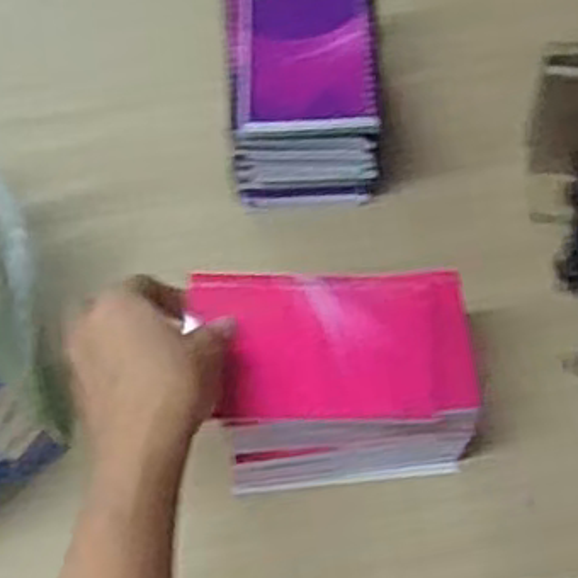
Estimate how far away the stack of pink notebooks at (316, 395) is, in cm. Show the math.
Endpoints: (186, 326), (469, 326)
Real size ≈ 15.9 cm
Size in the image = 469 - 186 = 283 px
Focal length ≈ 1000 px
Distance from the camera = focal length * real size / size in the image = 1000 * 15.9 / 283 = 56.2 cm
